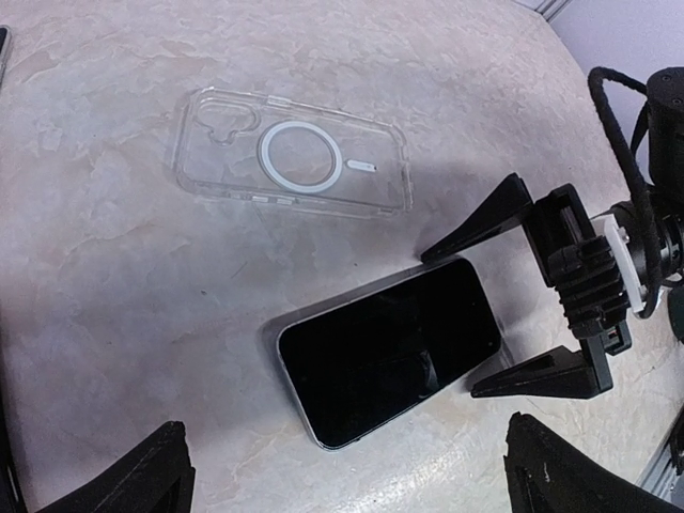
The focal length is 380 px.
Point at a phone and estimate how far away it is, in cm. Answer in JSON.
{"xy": [369, 358], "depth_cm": 20.1}
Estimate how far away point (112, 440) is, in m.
0.144
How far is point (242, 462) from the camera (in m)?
0.165
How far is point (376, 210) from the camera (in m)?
0.245
